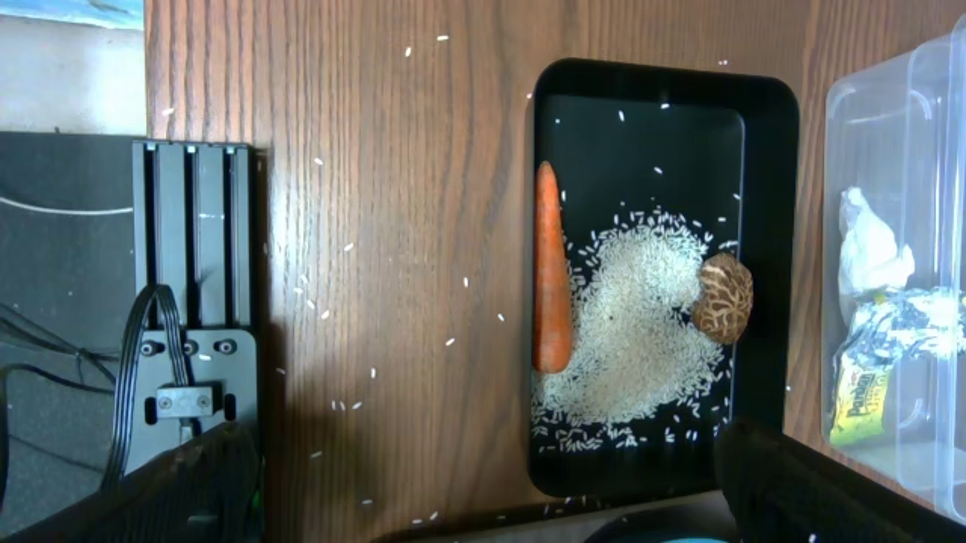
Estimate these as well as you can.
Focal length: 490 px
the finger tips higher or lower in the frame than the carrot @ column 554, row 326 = lower
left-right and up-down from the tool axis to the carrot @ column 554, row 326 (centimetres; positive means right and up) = +4.3, -9.5
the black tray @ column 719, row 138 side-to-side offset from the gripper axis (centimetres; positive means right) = +16.8
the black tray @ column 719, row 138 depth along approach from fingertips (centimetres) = 29.1
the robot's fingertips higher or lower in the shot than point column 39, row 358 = lower
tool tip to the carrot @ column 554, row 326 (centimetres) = 22.0
